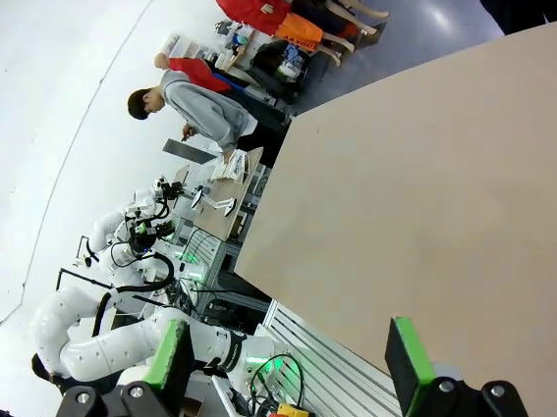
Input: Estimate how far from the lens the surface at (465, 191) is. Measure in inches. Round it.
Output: 19
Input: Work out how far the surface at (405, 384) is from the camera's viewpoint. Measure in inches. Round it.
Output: 4
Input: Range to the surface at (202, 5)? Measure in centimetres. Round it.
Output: 388
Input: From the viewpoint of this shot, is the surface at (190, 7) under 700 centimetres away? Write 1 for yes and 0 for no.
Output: 1
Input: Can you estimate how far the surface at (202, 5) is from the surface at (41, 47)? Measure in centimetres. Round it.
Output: 204
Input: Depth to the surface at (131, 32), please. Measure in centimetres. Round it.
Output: 357
